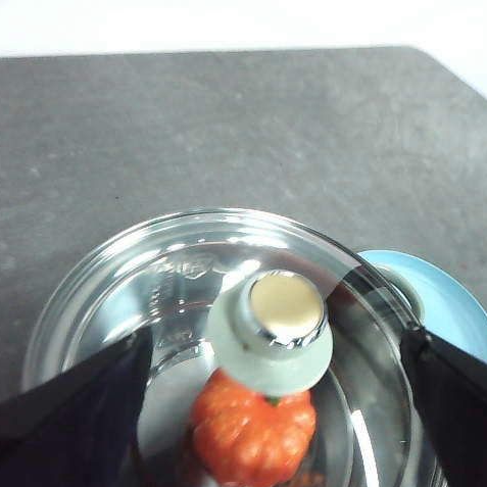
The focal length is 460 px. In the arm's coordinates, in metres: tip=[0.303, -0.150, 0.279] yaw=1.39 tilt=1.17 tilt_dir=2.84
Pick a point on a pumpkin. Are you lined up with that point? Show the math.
Pumpkin: at (251, 432)
Where the gripper would land, going straight down: below the image
Gap right in the image ≈ 0.025 m
Gap up in the image ≈ 0.045 m
Image right, in the arm's axes = (cos(yaw), sin(yaw)) = (cos(1.39), sin(1.39)) = (0.180, 0.984)
Image up, in the arm's axes = (-sin(yaw), cos(yaw)) = (-0.984, 0.180)
Move = gap right × image right + gap up × image up = 0.025 × (0.180, 0.984) + 0.045 × (-0.984, 0.180) = (-0.040, 0.033) m
New position = tip + move = (0.303, -0.150) + (-0.040, 0.033) = (0.263, -0.117) m
Distance to move = √((-0.040)² + 0.033²) = 0.052 m
Lined up (within 0.02 m)? 0.052 ≥ 0.02, so no
